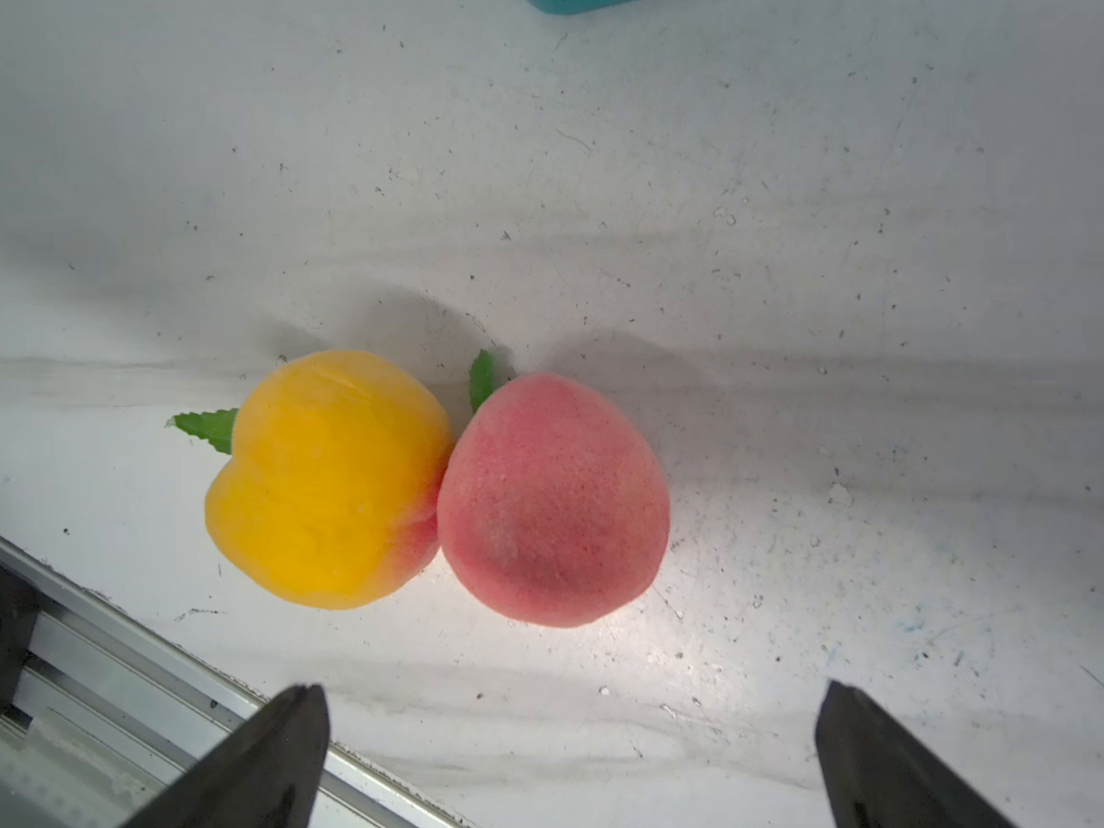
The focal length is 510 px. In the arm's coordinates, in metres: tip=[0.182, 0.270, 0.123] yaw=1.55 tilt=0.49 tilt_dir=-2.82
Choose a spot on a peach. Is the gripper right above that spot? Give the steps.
Peach: at (554, 493)
Where the gripper would land: (612, 611)
Offset right in the image ≈ -0.015 m
Offset up in the image ≈ 0.033 m
Image right, in the arm's axes = (cos(yaw), sin(yaw)) = (cos(1.55), sin(1.55)) = (0.021, 1.000)
Image up, in the arm's axes = (-sin(yaw), cos(yaw)) = (-1.000, 0.021)
Move = offset right × image right + offset up × image up = -0.015 × (0.021, 1.000) + 0.033 × (-1.000, 0.021) = (-0.033, -0.014) m
Target = tip + move = (0.182, 0.270) + (-0.033, -0.014) = (0.149, 0.256) m
Length of the move = √((-0.033)² + (-0.014)²) = 0.036 m
Lined up (within 0.02 m)? 0.036 ≥ 0.02, so no
